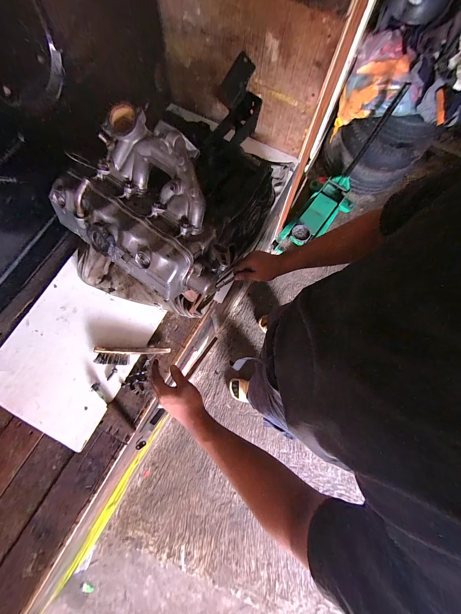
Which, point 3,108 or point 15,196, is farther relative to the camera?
point 15,196

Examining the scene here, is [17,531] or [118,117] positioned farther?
[17,531]

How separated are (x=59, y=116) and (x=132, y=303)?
481mm

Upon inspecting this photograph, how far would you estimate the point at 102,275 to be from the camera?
68.2 cm

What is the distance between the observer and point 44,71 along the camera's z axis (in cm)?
49.0

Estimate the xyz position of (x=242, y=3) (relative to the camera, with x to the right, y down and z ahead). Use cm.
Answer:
(3.0, -74.8, 56.7)

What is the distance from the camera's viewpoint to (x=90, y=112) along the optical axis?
22.81 inches

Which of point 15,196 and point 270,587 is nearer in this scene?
point 15,196

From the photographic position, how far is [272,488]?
0.34 meters

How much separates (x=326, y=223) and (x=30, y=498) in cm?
167.7

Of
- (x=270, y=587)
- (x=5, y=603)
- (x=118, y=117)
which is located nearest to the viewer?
(x=118, y=117)

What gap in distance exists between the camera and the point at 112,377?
0.64m

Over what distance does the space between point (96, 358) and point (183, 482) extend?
2.882ft

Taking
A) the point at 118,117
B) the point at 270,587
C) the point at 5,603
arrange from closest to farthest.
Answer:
the point at 118,117
the point at 5,603
the point at 270,587

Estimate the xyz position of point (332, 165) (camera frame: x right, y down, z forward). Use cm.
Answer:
(74.4, -103.4, 168.0)

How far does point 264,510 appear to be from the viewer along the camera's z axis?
1.025 ft

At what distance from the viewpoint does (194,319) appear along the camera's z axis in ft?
2.32

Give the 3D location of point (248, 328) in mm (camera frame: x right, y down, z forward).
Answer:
(105, 127, 1369)

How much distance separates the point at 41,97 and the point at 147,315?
0.55 metres

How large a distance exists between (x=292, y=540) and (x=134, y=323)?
1.962 feet

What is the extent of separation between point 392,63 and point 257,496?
1689 millimetres

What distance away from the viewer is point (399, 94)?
3.439 feet

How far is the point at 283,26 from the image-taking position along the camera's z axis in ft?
1.89
